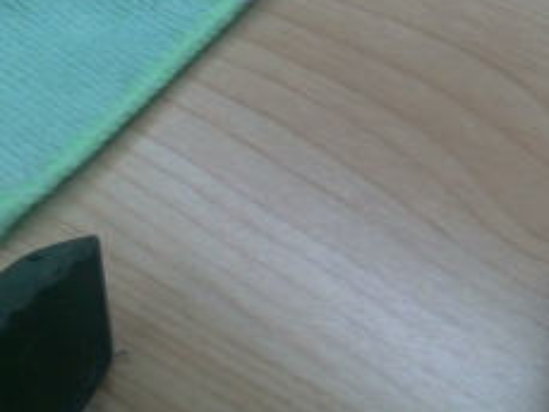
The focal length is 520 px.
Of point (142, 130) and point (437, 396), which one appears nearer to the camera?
point (437, 396)

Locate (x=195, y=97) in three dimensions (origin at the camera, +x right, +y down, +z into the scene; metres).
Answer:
(-0.018, -0.025, 0.125)

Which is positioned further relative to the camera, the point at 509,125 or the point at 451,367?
the point at 509,125

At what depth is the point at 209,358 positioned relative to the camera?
0.321 ft

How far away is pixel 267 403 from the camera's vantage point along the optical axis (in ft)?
0.306

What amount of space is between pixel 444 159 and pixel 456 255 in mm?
22

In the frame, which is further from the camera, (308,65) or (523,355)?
(308,65)

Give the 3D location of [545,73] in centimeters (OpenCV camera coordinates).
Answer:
(6.4, -3.2, 12.0)

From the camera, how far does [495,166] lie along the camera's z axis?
0.361 ft

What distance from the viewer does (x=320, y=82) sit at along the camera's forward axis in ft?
0.406

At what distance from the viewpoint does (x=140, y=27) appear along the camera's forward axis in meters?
0.135

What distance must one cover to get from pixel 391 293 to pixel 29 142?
0.087m

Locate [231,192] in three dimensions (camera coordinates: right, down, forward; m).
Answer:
(-0.009, -0.003, 0.113)

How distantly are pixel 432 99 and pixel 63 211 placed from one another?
0.085 metres

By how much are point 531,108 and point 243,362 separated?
0.085 m

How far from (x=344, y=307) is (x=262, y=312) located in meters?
0.016

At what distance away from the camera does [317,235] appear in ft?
0.350

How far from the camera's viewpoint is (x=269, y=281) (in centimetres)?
10.3

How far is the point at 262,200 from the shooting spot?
4.38 inches

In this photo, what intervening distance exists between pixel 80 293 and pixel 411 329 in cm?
5.8

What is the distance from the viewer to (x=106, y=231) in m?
0.111
